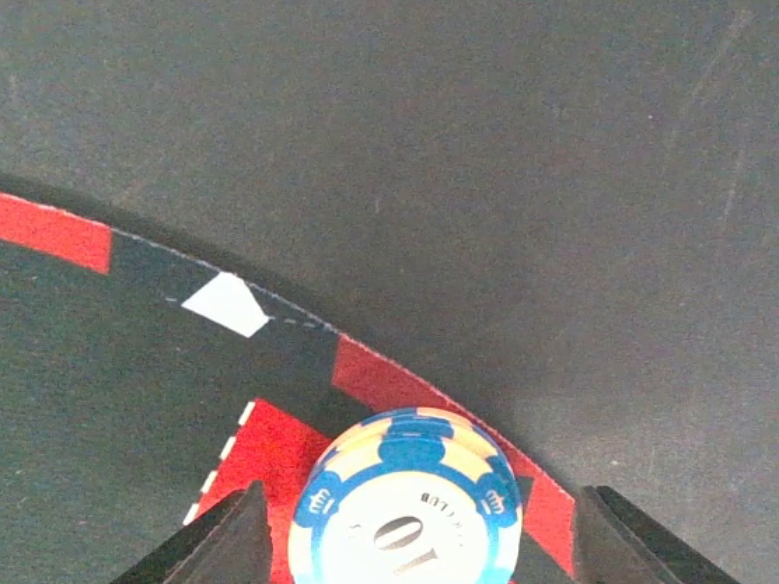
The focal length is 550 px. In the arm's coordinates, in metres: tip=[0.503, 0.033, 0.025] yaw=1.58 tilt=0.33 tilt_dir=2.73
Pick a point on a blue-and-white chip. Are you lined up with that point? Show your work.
Blue-and-white chip: at (404, 541)
Where the gripper would land: (422, 515)
Gap right in the picture ≈ -0.004 m
Gap up in the picture ≈ -0.003 m
Picture right, in the arm's axes = (cos(yaw), sin(yaw)) = (cos(1.58), sin(1.58)) = (-0.009, 1.000)
Picture up, in the arm's axes = (-sin(yaw), cos(yaw)) = (-1.000, -0.009)
Move = gap right * picture right + gap up * picture up = -0.004 * (-0.009, 1.000) + (-0.003) * (-1.000, -0.009) = (0.003, -0.004) m
New position = tip + move = (0.503, 0.033) + (0.003, -0.004) = (0.506, 0.029) m
Length of the move = sqrt(0.003^2 + (-0.004)^2) = 0.005 m
Lined up (within 0.02 m)? 0.005 < 0.02, so yes
